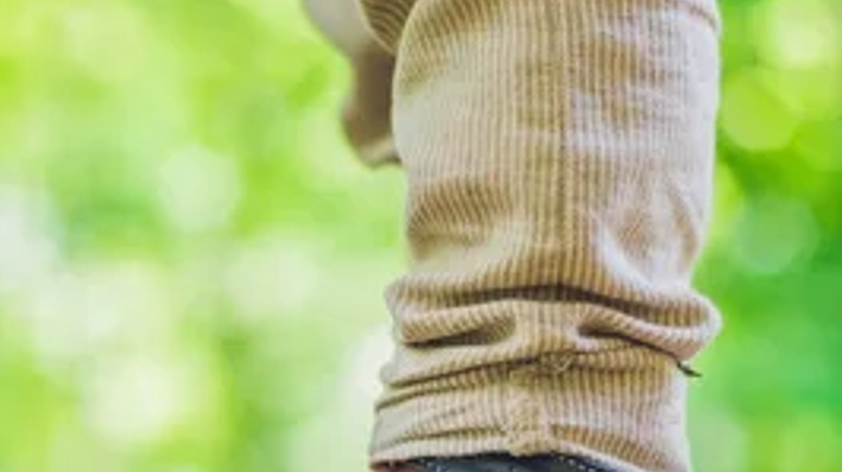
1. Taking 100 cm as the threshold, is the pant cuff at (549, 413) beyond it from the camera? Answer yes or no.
No
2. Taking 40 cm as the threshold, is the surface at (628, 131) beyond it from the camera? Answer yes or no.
Yes
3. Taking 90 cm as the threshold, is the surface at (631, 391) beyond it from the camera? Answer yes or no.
No
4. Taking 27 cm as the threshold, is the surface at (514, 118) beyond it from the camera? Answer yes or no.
Yes
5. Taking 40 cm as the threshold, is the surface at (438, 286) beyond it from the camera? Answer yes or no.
Yes
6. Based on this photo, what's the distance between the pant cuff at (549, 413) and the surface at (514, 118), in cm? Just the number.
6.8
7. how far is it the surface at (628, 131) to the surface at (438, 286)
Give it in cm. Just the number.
5.7
